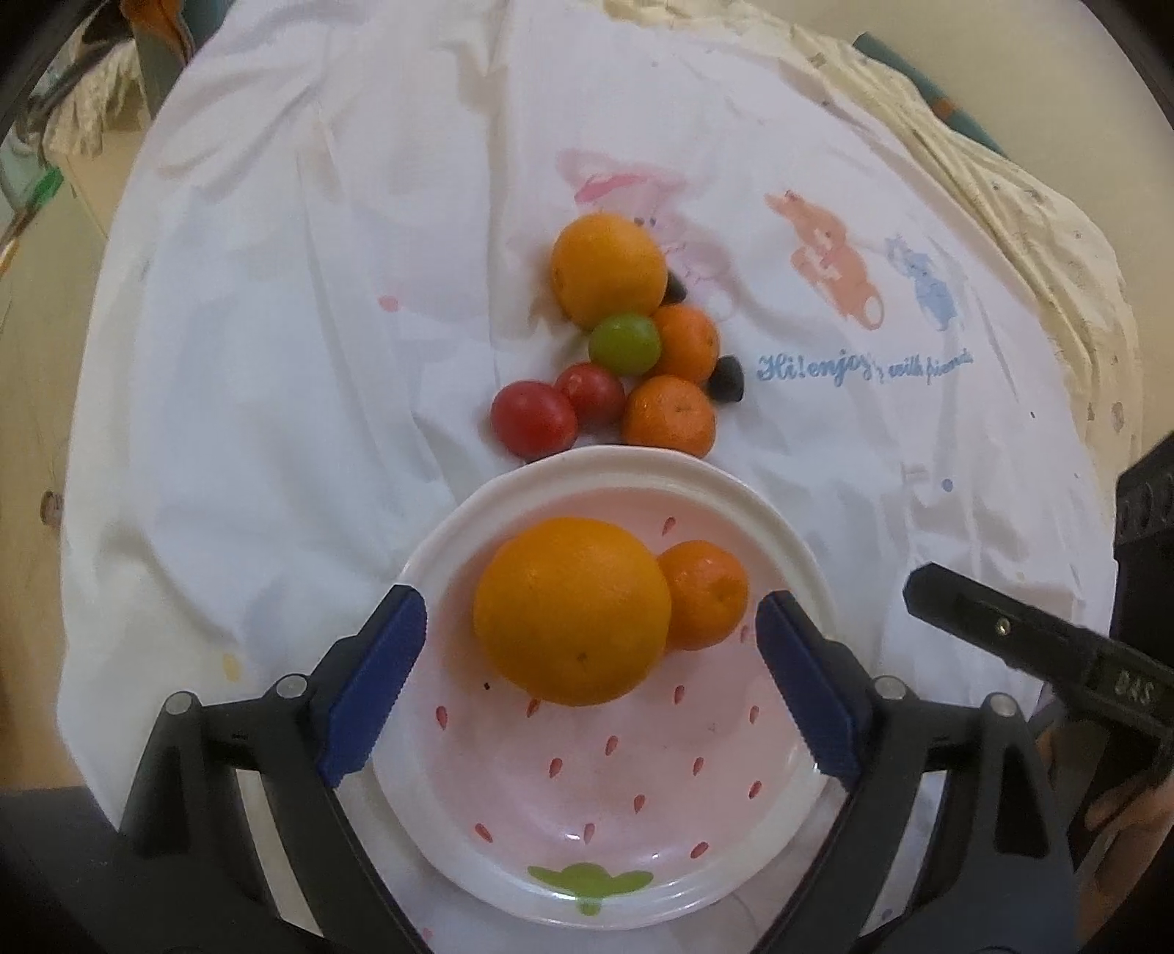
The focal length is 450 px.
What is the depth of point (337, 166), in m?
0.19
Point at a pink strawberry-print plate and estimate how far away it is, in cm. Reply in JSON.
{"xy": [633, 809], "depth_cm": 14.8}
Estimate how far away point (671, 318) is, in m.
0.21
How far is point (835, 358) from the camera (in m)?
0.26
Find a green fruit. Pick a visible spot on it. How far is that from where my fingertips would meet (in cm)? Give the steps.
Where the fingertips would meet: at (588, 589), depth: about 13.1 cm
Green fruit: at (625, 343), depth: about 19.0 cm
Ahead = object depth - fingertip depth = 19.0 - 13.1 = 5.9 cm
Right of the fingertips: about 1.6 cm
Down from the fingertips: about -9.0 cm
Distance = sqrt(ahead^2 + right^2 + down^2) = sqrt(5.9^2 + 1.6^2 + (-9.0)^2) = 10.9 cm
